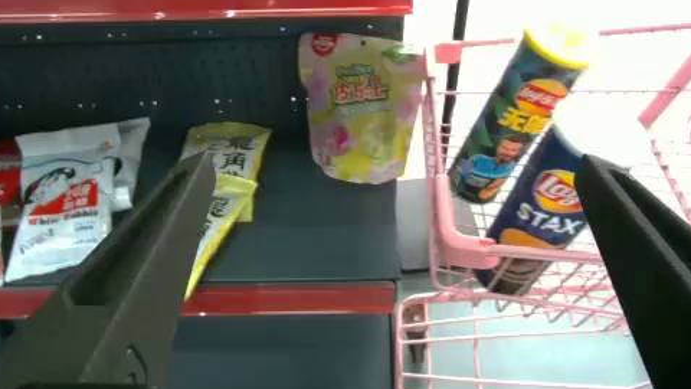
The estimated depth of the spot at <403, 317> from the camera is 99.3 cm.
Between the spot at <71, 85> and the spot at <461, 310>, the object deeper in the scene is the spot at <461, 310>.
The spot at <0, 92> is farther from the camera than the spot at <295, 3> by 45.0 cm.
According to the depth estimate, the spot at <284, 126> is 77.8 cm from the camera.
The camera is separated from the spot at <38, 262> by 62.7 cm.
